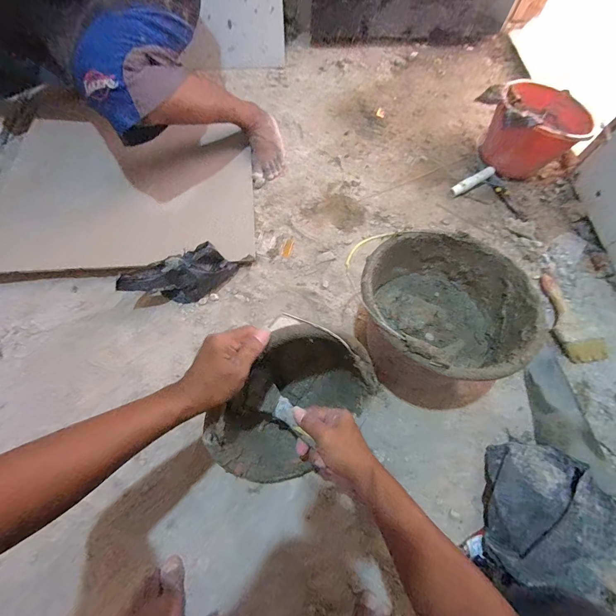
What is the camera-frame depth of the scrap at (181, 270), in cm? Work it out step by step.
Opposite edges: (116, 290), (248, 262)
Real span parallel to the image plane ≈ 29.0 cm
Span in pixels = √((248 - 116)² + (290 - 262)²) = 135 px
Focal length ≈ 310 px
Distance from the camera = focal length × real span / span in pixels = 310 × 29.0 / 135 = 66.6 cm
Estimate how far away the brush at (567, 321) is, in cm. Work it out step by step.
Opposite edges: (541, 274), (598, 361)
Real span parallel to the image plane ≈ 22.9 cm
Span in pixels = √((598 - 541)² + (361 - 274)²) = 104 px
Distance from the camera = focal length × real span / span in pixels = 310 × 22.9 / 104 = 68.3 cm
